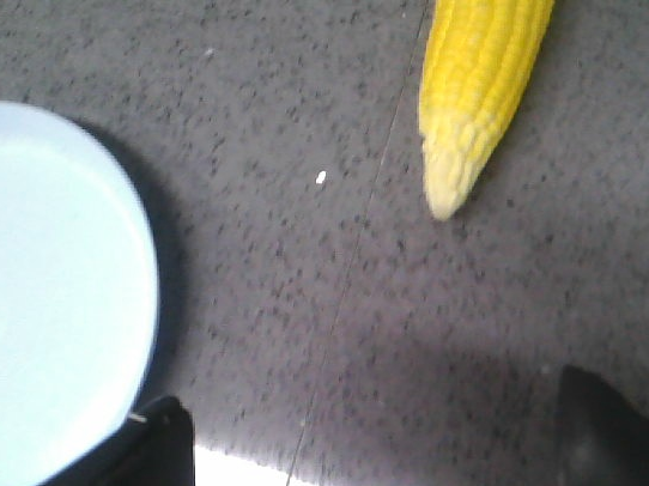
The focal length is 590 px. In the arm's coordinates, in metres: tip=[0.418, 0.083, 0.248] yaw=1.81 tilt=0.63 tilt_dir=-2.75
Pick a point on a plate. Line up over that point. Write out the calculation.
Plate: at (72, 254)
Spot straight below the gripper: (417, 433)
Error right in the picture ≈ -0.151 m
Error up in the picture ≈ 0.081 m
Picture right, in the arm's axes = (cos(yaw), sin(yaw)) = (cos(1.81), sin(1.81)) = (-0.237, 0.972)
Picture up, in the arm's axes = (-sin(yaw), cos(yaw)) = (-0.972, -0.237)
Move = error right * picture right + error up * picture up = -0.151 * (-0.237, 0.972) + 0.081 * (-0.972, -0.237) = (-0.043, -0.166) m
Target = tip + move = (0.418, 0.083) + (-0.043, -0.166) = (0.375, -0.083) m
Distance to move = sqrt((-0.043)^2 + (-0.166)^2) = 0.171 m
Lined up to begin with (within 0.02 m)? 0.171 >= 0.02, so no
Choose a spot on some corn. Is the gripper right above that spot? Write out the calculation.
Corn: at (484, 42)
Spot straight below the gripper: (417, 433)
Error right in the picture ≈ 0.034 m
Error up in the picture ≈ 0.146 m
Picture right, in the arm's axes = (cos(yaw), sin(yaw)) = (cos(1.81), sin(1.81)) = (-0.237, 0.972)
Picture up, in the arm's axes = (-sin(yaw), cos(yaw)) = (-0.972, -0.237)
Move = error right * picture right + error up * picture up = 0.034 * (-0.237, 0.972) + 0.146 * (-0.972, -0.237) = (-0.150, -0.002) m
Target = tip + move = (0.418, 0.083) + (-0.150, -0.002) = (0.268, 0.081) m
Distance to move = sqrt((-0.150)^2 + (-0.002)^2) = 0.150 m
Lined up (within 0.02 m)? 0.150 >= 0.02, so no
